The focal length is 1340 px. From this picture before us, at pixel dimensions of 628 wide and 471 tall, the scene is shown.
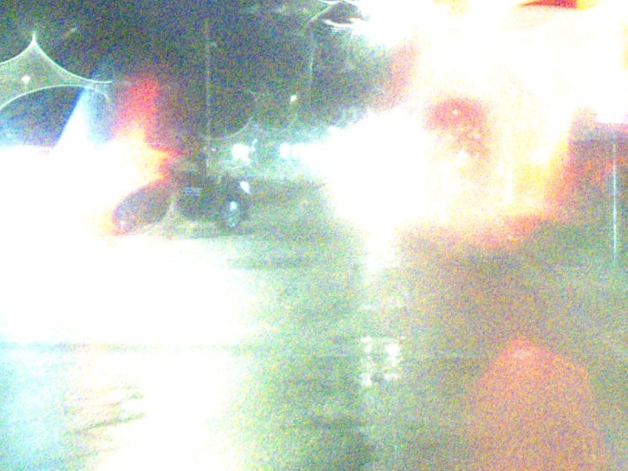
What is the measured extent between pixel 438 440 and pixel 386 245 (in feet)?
230

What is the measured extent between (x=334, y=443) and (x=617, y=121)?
969 cm

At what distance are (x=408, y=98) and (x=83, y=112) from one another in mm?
51847

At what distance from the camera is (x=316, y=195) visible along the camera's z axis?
7738 cm

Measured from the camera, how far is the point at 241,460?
23.2 feet

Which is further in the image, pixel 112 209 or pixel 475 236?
pixel 112 209

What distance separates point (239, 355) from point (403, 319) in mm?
2580

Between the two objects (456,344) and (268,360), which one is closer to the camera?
(268,360)

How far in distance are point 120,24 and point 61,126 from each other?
2157 millimetres

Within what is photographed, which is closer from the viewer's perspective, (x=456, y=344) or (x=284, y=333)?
(x=456, y=344)

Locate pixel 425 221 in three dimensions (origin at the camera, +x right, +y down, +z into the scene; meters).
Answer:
(6.43, -0.74, 77.23)

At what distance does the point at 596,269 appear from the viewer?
633 inches

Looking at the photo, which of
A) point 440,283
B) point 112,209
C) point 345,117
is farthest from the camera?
point 345,117

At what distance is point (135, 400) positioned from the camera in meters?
8.34

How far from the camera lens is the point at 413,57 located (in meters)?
76.6

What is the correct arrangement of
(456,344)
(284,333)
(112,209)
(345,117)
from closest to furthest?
(456,344) < (284,333) < (112,209) < (345,117)

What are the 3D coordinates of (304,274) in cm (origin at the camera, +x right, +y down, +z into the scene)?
(-11, 46, 1672)

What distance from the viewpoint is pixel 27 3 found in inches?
1014

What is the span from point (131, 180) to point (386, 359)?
1403 centimetres

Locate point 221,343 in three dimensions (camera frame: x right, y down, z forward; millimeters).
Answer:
(-718, 804, 10741)

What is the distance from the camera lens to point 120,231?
23117 mm

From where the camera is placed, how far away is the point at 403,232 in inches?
3036

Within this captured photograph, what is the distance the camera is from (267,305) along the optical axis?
13486mm
